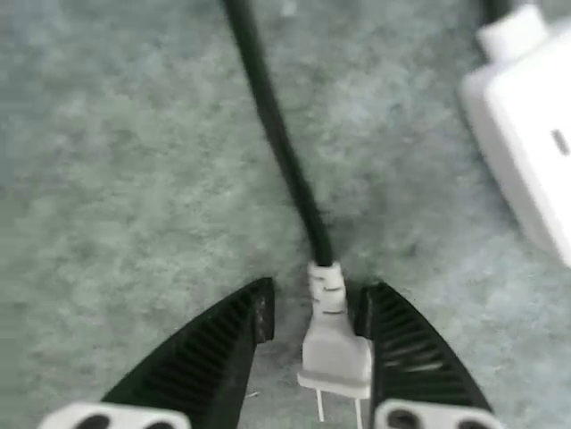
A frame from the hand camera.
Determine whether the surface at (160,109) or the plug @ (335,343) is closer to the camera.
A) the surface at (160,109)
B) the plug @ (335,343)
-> A)
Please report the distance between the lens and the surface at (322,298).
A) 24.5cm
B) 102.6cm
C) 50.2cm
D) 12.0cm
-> D)
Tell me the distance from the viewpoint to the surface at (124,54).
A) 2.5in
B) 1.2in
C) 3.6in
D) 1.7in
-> C)
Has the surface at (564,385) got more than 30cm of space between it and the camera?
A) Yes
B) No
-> B)
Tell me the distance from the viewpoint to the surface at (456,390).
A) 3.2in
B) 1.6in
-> A)
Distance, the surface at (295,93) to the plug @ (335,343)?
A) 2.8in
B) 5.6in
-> A)
